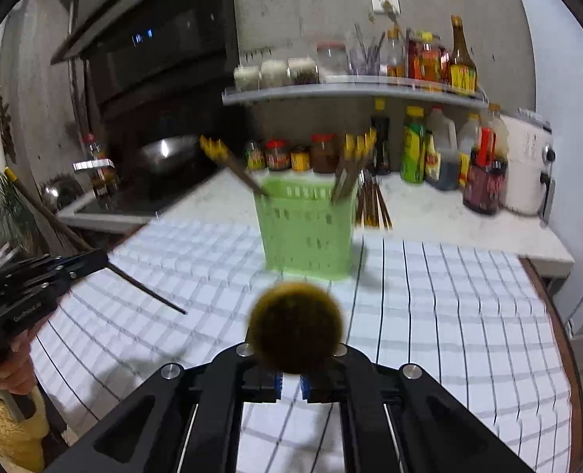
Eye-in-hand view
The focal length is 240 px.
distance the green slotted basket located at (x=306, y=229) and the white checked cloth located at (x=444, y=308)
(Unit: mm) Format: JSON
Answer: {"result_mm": 232}
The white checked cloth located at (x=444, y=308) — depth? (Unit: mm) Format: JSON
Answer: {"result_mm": 286}
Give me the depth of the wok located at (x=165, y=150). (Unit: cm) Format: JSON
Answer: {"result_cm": 88.6}
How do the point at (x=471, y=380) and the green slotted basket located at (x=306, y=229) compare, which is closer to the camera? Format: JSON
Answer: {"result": "point at (x=471, y=380)"}
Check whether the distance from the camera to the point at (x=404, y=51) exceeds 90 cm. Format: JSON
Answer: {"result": false}
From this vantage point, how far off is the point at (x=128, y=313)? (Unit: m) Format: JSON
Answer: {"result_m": 0.321}
